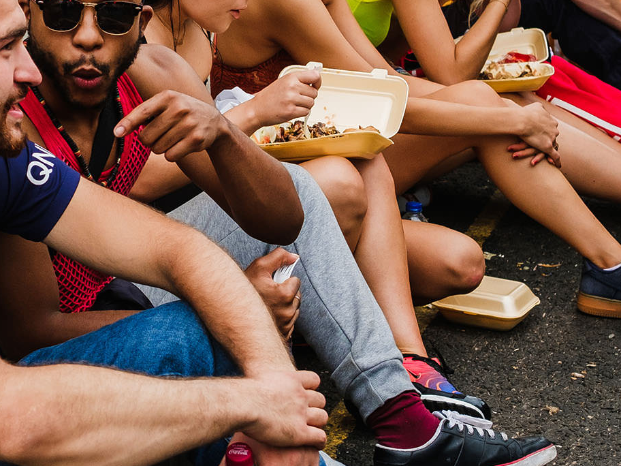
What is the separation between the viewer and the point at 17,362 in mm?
2650

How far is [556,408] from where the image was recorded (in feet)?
12.2

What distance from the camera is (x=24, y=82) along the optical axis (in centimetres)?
224

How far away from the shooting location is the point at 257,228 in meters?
3.03

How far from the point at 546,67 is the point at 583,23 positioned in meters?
0.91

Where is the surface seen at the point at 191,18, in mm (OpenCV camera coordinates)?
(-359, -645, 3656)

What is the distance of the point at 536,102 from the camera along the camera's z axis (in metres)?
4.57

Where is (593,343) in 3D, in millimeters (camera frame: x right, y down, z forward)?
(956, 378, 4150)

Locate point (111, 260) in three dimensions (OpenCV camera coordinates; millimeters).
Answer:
(-429, 59, 2570)

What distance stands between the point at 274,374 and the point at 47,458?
55 cm

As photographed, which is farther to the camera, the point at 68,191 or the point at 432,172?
the point at 432,172

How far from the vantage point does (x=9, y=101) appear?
2.18 meters

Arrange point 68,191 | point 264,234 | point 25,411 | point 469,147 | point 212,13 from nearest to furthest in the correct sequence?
point 25,411 < point 68,191 < point 264,234 < point 212,13 < point 469,147

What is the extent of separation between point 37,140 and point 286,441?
1.07 meters

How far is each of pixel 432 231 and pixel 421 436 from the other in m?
0.99

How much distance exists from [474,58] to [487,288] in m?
0.95

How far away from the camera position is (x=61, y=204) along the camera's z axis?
2522 mm

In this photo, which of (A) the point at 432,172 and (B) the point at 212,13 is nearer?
(B) the point at 212,13

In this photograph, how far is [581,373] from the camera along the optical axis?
13.0ft

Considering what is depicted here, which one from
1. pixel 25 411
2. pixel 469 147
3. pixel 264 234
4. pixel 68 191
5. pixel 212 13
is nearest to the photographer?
pixel 25 411

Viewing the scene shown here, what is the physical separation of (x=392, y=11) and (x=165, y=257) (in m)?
2.54

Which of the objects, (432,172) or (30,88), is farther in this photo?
(432,172)

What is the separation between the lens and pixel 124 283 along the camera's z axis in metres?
3.12
